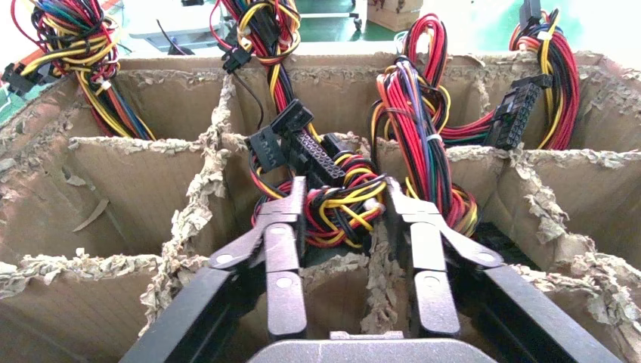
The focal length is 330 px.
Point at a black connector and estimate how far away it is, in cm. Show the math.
Location: (236, 57)
Edges: (223, 66), (246, 51)
Apparent size = √((246 - 223)² + (66 - 51)²) = 27 px
Real size ≈ 2.0 cm
Distance from the camera = focal length × real size / apparent size = 330 × 2.0 / 27 = 24.4 cm
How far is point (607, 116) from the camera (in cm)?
23.7
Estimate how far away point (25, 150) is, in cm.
18.4
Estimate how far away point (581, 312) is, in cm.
14.1
